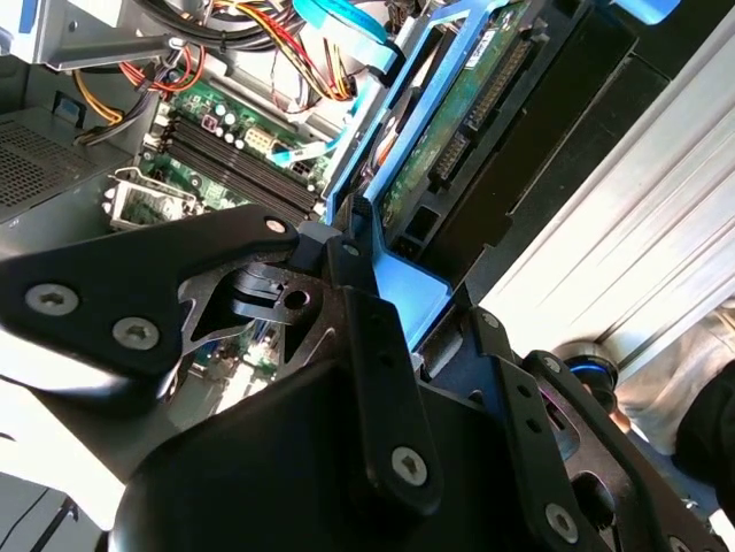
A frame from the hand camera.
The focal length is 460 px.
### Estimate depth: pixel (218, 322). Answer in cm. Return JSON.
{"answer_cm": 11.0}

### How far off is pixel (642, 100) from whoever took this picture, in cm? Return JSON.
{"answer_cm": 18.5}

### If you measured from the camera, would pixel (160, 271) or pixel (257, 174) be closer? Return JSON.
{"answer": "pixel (160, 271)"}

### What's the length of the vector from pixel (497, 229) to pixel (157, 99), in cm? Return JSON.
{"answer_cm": 33.0}

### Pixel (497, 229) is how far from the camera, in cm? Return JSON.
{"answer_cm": 13.4}

